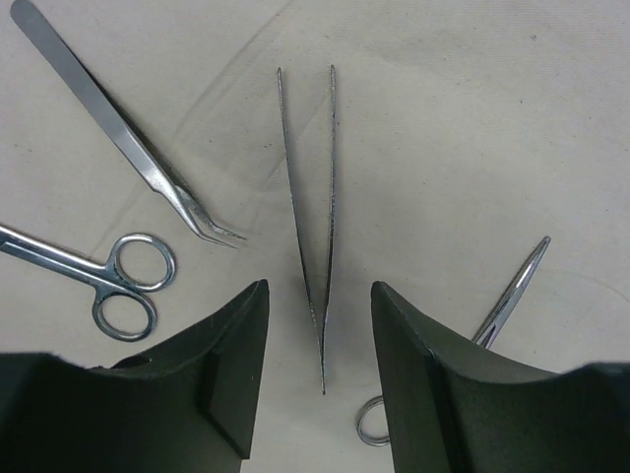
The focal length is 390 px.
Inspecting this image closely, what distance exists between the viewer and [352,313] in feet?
0.567

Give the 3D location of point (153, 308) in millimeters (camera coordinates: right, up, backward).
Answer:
(-76, -30, -172)

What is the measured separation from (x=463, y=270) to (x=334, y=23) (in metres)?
0.111

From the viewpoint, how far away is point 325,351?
17.8cm

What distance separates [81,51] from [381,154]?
120mm

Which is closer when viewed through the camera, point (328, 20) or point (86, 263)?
point (328, 20)

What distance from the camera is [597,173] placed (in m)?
0.155

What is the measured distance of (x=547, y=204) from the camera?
0.158 metres

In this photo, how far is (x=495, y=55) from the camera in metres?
0.143

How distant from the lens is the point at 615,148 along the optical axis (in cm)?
15.2

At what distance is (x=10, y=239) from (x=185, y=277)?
0.076 meters

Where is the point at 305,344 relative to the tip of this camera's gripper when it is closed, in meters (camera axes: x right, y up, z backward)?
(-0.007, -0.029, -0.028)

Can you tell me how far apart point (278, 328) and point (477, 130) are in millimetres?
118

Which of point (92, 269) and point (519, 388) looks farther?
point (92, 269)

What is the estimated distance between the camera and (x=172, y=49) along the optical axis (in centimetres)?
14.3

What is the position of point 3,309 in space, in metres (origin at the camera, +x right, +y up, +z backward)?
(-0.145, -0.030, -0.174)

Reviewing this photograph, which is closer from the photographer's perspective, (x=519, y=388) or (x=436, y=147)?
(x=519, y=388)

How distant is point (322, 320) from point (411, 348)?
0.305ft

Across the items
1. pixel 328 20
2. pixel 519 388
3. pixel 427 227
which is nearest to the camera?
pixel 519 388

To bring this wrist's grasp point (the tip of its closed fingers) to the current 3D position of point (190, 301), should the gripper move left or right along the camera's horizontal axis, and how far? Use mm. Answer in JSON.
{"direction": "left", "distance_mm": 58}

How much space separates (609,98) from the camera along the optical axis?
147 millimetres

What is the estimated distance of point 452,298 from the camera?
0.559 feet

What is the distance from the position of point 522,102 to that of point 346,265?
94mm

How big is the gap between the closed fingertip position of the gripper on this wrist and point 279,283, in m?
0.026

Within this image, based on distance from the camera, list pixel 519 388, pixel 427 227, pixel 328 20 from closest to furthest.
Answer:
pixel 519 388 < pixel 328 20 < pixel 427 227

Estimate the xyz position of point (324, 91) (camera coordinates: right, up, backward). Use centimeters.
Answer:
(0.1, 5.8, -14.7)

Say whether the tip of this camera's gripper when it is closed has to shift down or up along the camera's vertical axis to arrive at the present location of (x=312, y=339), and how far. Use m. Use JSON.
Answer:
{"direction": "down", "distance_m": 0.026}
